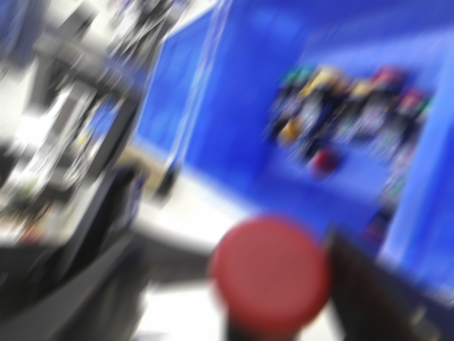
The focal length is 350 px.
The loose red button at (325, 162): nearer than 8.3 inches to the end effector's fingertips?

No.

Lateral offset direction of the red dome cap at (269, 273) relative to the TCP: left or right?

Right, judging by the image.

